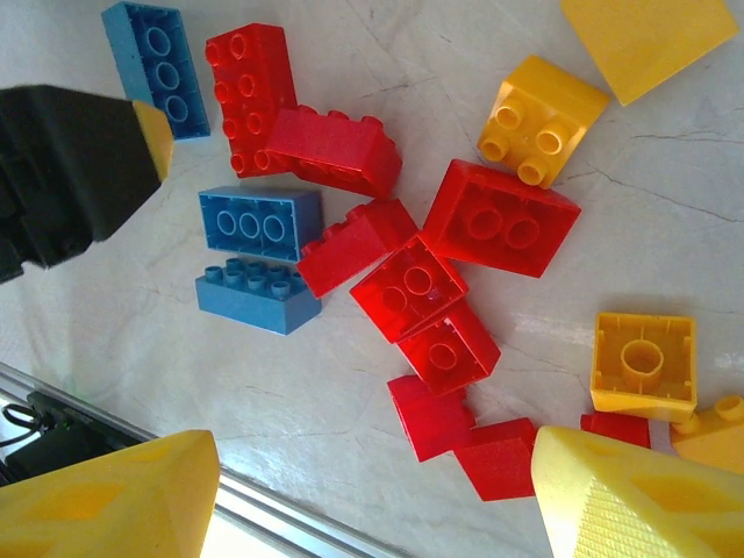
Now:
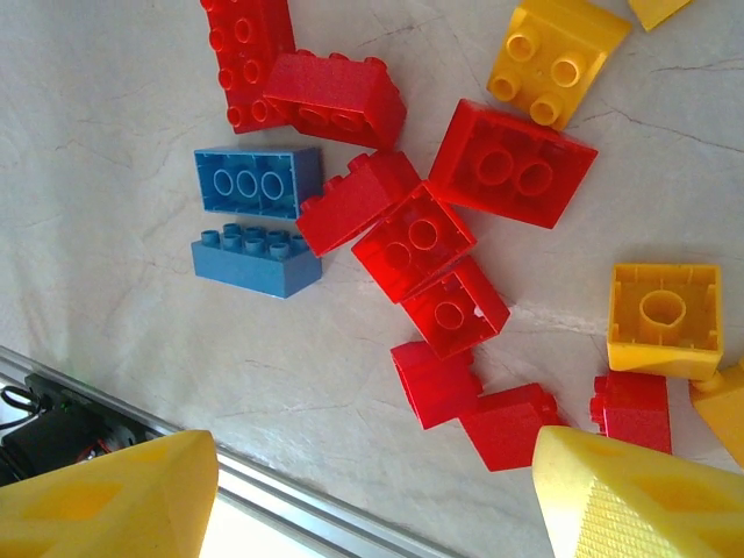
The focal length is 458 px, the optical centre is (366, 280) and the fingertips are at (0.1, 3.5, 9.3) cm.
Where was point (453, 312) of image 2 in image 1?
[447, 353]
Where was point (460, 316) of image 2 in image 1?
[454, 358]
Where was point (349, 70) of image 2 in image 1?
[347, 128]
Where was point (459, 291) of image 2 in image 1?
[452, 334]
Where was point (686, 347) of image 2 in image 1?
[663, 396]
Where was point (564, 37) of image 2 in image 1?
[547, 111]
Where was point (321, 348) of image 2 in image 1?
[320, 377]
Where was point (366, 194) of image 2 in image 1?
[364, 242]
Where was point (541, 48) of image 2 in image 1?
[526, 119]
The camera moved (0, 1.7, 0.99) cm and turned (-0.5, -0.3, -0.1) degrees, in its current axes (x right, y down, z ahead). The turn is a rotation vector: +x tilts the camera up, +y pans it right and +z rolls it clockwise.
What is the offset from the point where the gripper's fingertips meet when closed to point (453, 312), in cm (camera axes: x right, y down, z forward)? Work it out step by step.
Match in image 1: (447, 353)
Lens distortion: small
With the camera's turn undone = (447, 353) rotated by (0.5, 0.3, 0.1) degrees = (449, 349)
Parallax in y = 349 - 312 = 37 px
Pixels from centre = 349 - 280 = 69 px
Depth = (focal length · move down - pixels from centre · move ahead) / parallax = (458 · 1.7 - 69 · 0.99) / 37 = (778.6 - 68.31) / 37 = 710.29 / 37 = 19.2 cm
Right of the camera = (x - centre x) · depth / focal length = (453 - 366) · 19.2 / 458 = 3.6 cm
Down from the camera = (y - centre y) · depth / focal length = (312 - 280) · 19.2 / 458 = 1.3 cm
Offset = (right, down, depth) - fingertips = (3.6, 1.3, 19.2) - (0.1, 3.5, 9.3) = (3.5, -2.2, 9.9) cm
Between the fingers? no
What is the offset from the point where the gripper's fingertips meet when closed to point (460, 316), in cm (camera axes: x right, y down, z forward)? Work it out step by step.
Match in image 1: (454, 358)
Lens distortion: small
With the camera's turn undone = (454, 358) rotated by (0.5, 0.3, 0.1) degrees = (456, 354)
Parallax in y = 354 - 316 = 38 px
Pixels from centre = 354 - 280 = 74 px
Depth = (focal length · move down - pixels from centre · move ahead) / parallax = (458 · 1.7 - 74 · 0.99) / 38 = (778.6 - 73.26) / 38 = 705.34 / 38 = 18.6 cm
Right of the camera = (x - centre x) · depth / focal length = (460 - 366) · 18.6 / 458 = 3.8 cm
Down from the camera = (y - centre y) · depth / focal length = (316 - 280) · 18.6 / 458 = 1.5 cm
Offset = (right, down, depth) - fingertips = (3.8, 1.5, 18.6) - (0.1, 3.5, 9.3) = (3.7, -2.0, 9.3) cm
Between the fingers? no
